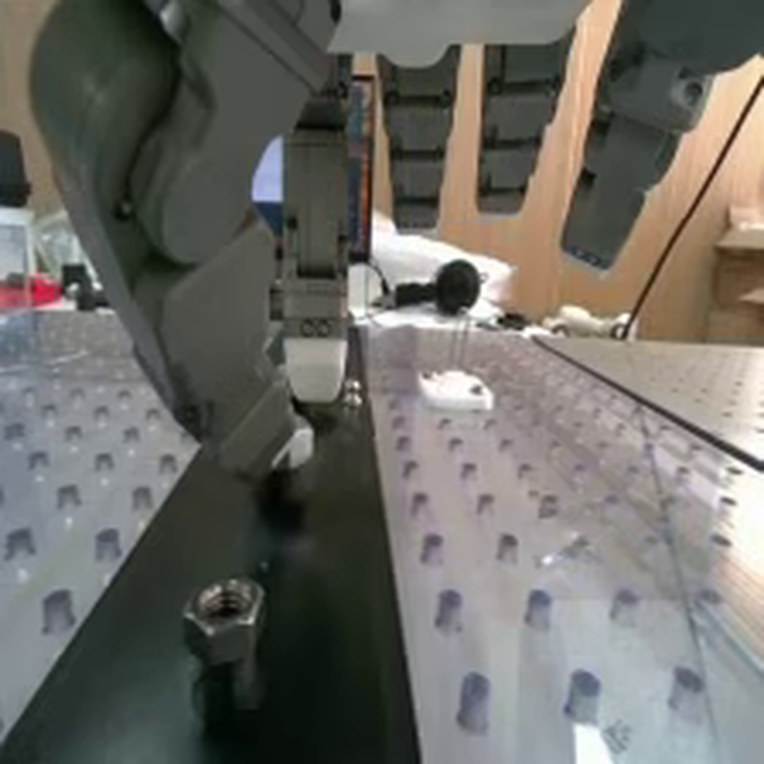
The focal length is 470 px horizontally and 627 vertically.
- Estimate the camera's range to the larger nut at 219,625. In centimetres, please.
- Roughly 7.9cm.
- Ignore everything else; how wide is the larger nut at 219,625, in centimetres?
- Best guess: 1.3cm.
